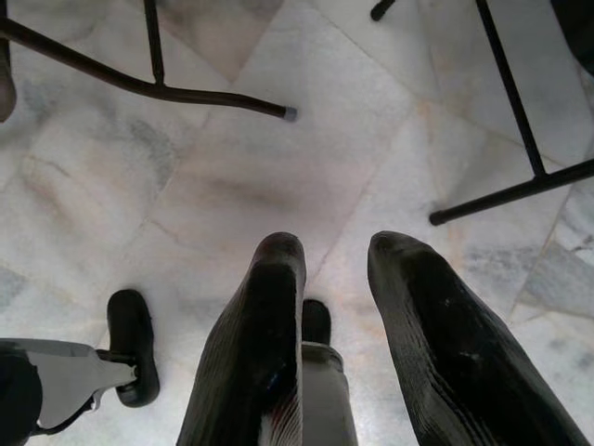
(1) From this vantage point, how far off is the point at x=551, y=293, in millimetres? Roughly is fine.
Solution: 644 mm.
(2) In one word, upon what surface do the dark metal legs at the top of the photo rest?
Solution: Floor
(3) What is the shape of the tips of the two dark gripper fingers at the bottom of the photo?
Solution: The tips of the two dark gripper fingers are rounded.
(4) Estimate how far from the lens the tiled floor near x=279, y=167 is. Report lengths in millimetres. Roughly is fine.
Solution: Maybe 678 mm.
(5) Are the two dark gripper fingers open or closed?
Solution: The two dark gripper fingers are open, with a gap between their tips.
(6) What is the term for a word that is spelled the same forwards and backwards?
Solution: A palindrome
